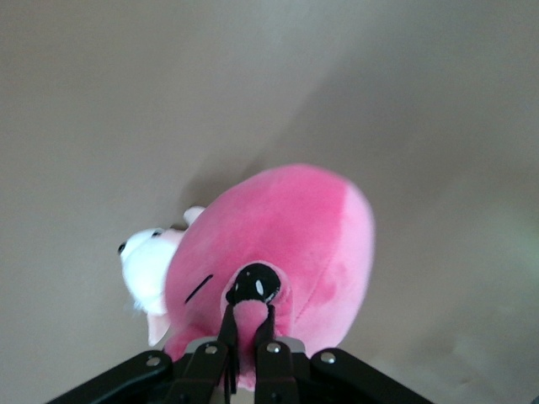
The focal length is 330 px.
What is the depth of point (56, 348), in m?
0.592
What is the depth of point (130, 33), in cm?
44.3
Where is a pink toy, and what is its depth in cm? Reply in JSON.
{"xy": [296, 220], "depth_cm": 17.6}
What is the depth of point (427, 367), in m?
0.637
